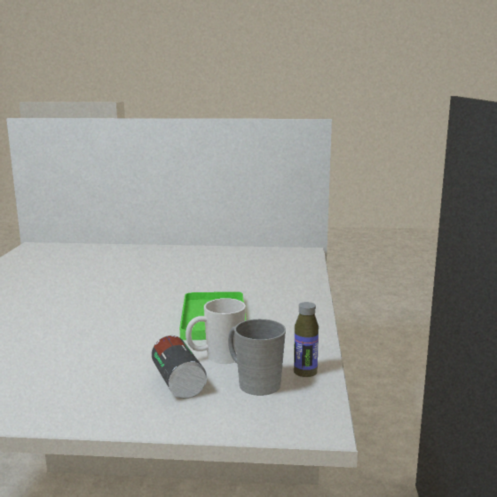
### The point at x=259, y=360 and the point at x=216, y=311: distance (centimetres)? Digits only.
20.1

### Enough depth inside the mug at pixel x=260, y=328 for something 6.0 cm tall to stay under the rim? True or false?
true

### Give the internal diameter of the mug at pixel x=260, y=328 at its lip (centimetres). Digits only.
8.2

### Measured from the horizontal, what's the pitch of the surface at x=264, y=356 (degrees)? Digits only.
86

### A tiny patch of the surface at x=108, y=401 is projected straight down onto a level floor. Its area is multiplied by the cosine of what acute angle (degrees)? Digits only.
0

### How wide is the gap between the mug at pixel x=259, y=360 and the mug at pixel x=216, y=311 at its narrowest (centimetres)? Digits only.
1.8

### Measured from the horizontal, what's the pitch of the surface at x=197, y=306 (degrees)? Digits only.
0

